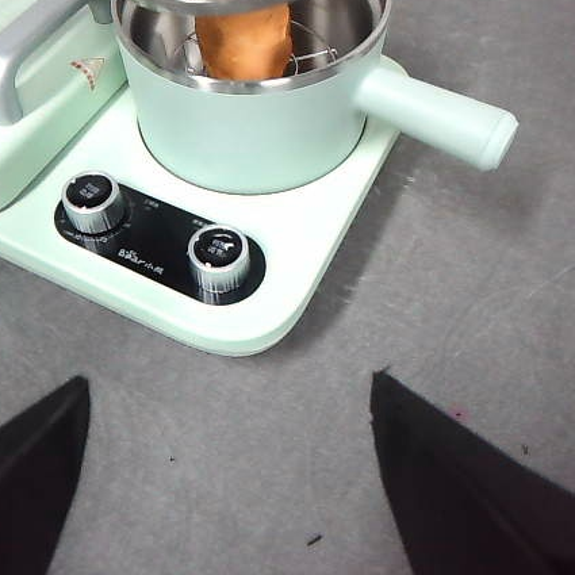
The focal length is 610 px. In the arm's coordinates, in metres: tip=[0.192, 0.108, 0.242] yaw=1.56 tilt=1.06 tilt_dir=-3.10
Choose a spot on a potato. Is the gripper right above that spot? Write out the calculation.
Potato: at (242, 18)
Where the gripper would land: below the picture
Error right in the picture ≈ -0.001 m
Error up in the picture ≈ 0.252 m
Picture right, in the arm's axes = (cos(yaw), sin(yaw)) = (cos(1.56), sin(1.56)) = (0.011, 1.000)
Picture up, in the arm's axes = (-sin(yaw), cos(yaw)) = (-1.000, 0.011)
Move = error right × picture right + error up × picture up = -0.001 × (0.011, 1.000) + 0.252 × (-1.000, 0.011) = (-0.252, 0.002) m
Target = tip + move = (0.192, 0.108) + (-0.252, 0.002) = (-0.060, 0.110) m
Length of the move = √((-0.252)² + 0.002²) = 0.252 m
Lined up (within 0.02 m)? 0.252 ≥ 0.02, so no
